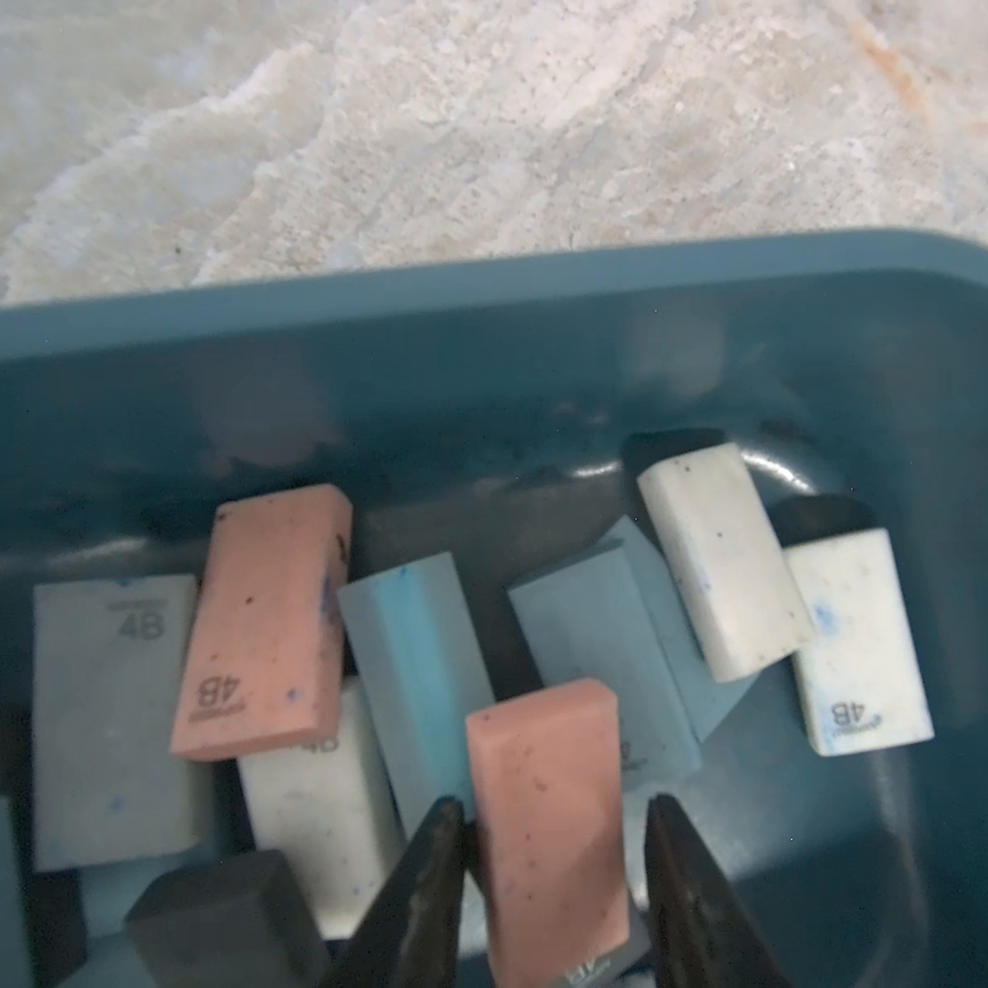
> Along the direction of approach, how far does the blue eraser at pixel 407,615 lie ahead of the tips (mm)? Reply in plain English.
The along-axis distance from the fingertips to the blue eraser at pixel 407,615 works out to 16 mm.
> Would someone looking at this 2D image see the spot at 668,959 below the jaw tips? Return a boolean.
True.
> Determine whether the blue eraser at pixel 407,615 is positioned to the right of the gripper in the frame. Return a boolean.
False
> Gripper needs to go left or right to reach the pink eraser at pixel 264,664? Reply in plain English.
For alignment with the pink eraser at pixel 264,664, the direction of travel is left.
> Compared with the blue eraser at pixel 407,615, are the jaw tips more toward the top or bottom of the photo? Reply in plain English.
The jaw tips are closer to the bottom edge than the blue eraser at pixel 407,615.
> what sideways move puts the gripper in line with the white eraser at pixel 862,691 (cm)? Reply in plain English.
The off-center distance of the white eraser at pixel 862,691 from the gripper centerline is 6.7 cm right.
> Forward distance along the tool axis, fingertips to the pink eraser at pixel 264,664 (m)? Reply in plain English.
The gripper's remaining advance to be level with the pink eraser at pixel 264,664 is 0.009 m.
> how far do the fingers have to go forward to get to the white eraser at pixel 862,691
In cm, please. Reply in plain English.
The along-axis distance from the fingertips to the white eraser at pixel 862,691 works out to 2.9 cm.
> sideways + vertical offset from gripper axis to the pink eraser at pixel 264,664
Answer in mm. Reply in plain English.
The sideways and vertical offset from the gripper's axis to the pink eraser at pixel 264,664 is 49 mm left and 24 mm up.
